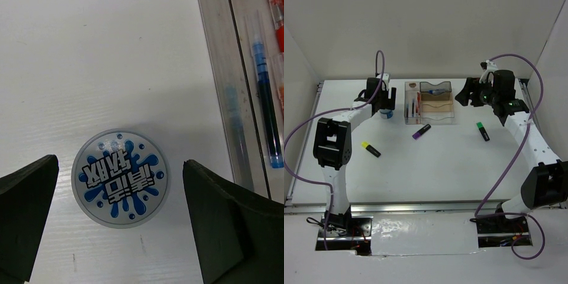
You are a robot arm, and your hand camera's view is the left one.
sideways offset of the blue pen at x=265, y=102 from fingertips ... 0.127m to the right.
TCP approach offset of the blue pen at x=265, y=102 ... 0.080m.
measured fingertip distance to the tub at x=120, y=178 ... 0.013m.
